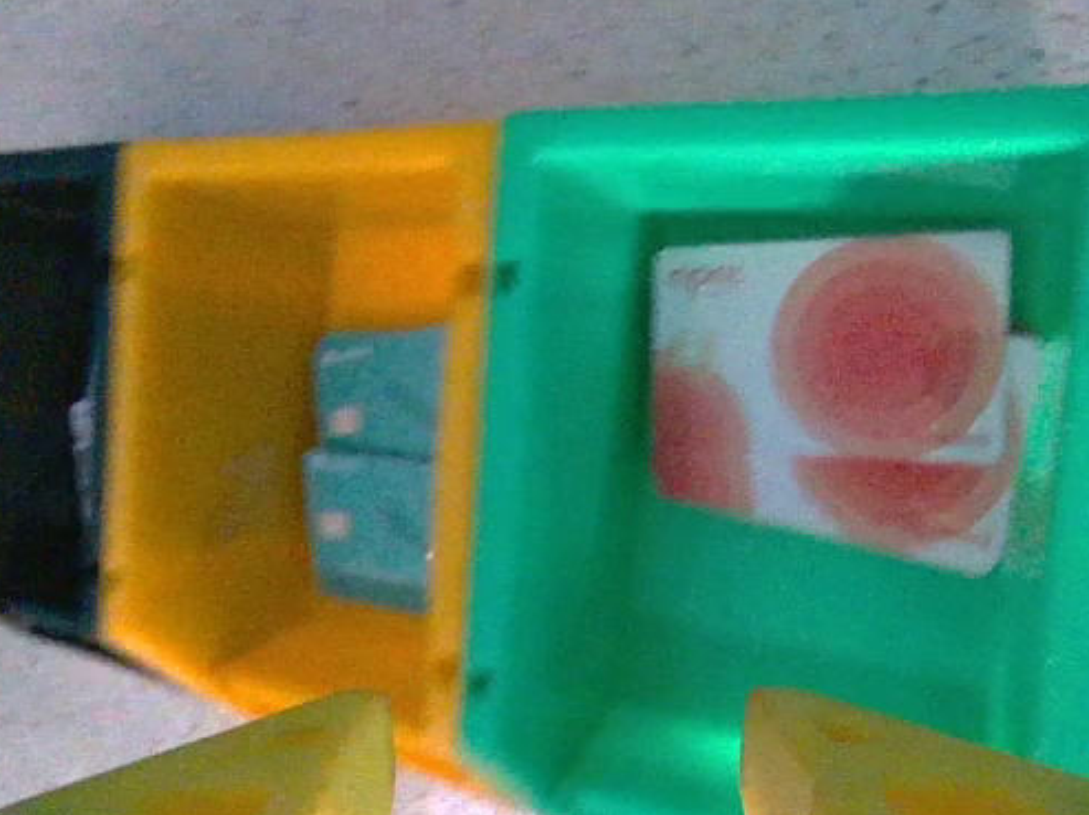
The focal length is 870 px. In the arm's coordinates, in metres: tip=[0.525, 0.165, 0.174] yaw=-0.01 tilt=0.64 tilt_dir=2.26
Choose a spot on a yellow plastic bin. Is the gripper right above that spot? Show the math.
Yellow plastic bin: pixel (257, 246)
Going straight down, the gripper lands at: (812, 547)
Error right in the picture ≈ -0.161 m
Error up in the picture ≈ 0.089 m
Picture right, in the arm's axes = (cos(yaw), sin(yaw)) = (cos(-0.01), sin(-0.01)) = (1.000, -0.010)
Picture up, in the arm's axes = (-sin(yaw), cos(yaw)) = (0.010, 1.000)
Move = error right · picture right + error up · picture up = -0.161 · (1.000, -0.010) + 0.089 · (0.010, 1.000) = (-0.160, 0.091) m
New position = tip + move = (0.525, 0.165) + (-0.160, 0.091) = (0.365, 0.256) m
Distance to move = √((-0.160)² + 0.091²) = 0.184 m
Lined up (within 0.02 m)? 0.184 ≥ 0.02, so no
